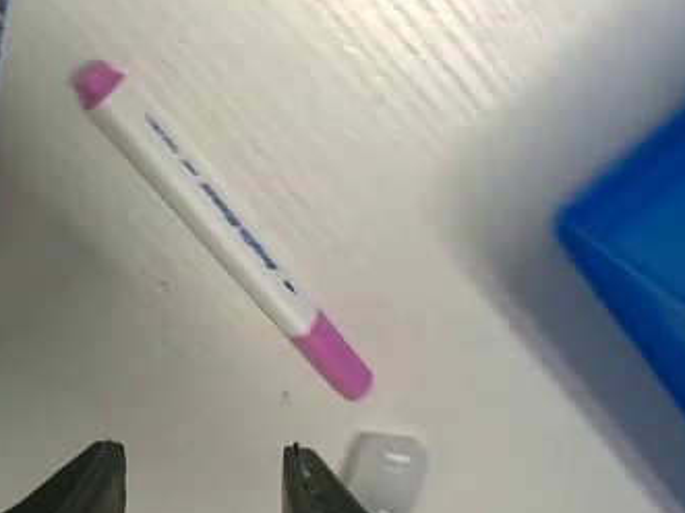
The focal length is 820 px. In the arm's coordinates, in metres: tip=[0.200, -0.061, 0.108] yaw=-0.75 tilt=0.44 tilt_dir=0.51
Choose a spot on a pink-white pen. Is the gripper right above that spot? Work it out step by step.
Pink-white pen: pixel (176, 172)
Where the gripper would land: (165, 272)
Offset right in the picture: about 0.005 m
Offset up in the picture: about 0.029 m
Picture right, in the arm's axes = (cos(yaw), sin(yaw)) = (cos(-0.75), sin(-0.75)) = (0.732, -0.682)
Picture up, in the arm's axes = (-sin(yaw), cos(yaw)) = (0.682, 0.732)
Move = offset right * picture right + offset up * picture up = 0.005 * (0.732, -0.682) + 0.029 * (0.682, 0.732) = (0.023, 0.018) m
Goal = tip + move = (0.200, -0.061) + (0.023, 0.018) = (0.223, -0.043) m
Length of the move = sqrt(0.023^2 + 0.018^2) = 0.029 m
Lined up (within 0.02 m)? 0.029 >= 0.02, so no
